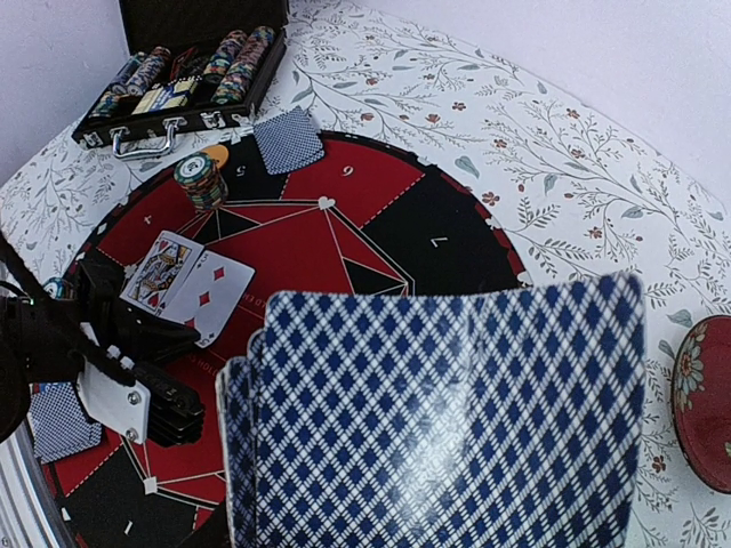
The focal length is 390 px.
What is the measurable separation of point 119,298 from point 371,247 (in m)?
0.206

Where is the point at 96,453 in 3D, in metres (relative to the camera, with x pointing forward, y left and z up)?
(0.251, 0.231, -0.156)

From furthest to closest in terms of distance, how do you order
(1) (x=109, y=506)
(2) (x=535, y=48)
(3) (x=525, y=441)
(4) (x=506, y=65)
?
1. (4) (x=506, y=65)
2. (2) (x=535, y=48)
3. (1) (x=109, y=506)
4. (3) (x=525, y=441)

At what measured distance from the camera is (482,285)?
0.994ft

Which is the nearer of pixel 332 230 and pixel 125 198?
pixel 332 230

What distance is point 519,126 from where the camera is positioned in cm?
39.5

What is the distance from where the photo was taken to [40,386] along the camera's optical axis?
278mm

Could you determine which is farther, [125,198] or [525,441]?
[125,198]

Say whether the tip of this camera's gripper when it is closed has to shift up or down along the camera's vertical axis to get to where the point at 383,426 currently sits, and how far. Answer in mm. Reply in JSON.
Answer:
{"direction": "up", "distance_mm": 29}

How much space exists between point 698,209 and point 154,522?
608mm

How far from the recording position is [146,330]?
0.229 metres

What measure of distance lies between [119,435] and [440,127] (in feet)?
1.424

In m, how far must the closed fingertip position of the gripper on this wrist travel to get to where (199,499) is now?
0.222

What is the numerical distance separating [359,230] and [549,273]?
0.169m

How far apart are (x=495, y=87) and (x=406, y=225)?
24.9cm

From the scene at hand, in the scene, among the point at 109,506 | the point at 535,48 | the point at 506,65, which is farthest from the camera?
the point at 506,65

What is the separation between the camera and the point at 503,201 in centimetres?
34.5

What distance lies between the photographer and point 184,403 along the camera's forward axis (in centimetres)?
17.8

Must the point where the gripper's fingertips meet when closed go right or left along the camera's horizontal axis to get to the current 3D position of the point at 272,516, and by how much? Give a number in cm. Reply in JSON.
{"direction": "left", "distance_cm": 1.7}

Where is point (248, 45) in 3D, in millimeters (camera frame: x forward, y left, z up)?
(454, 163, 310)

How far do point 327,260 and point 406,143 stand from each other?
0.159 metres

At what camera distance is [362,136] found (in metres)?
0.396

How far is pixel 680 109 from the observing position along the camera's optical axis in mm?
314

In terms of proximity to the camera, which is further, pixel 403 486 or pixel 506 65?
pixel 506 65

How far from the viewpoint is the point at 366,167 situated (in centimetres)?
37.4

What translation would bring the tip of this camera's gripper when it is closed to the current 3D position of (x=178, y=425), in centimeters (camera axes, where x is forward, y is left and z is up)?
(8.0, 9.8, -2.7)

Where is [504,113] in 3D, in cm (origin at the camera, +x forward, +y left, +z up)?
(40.7, -15.9, 18.3)
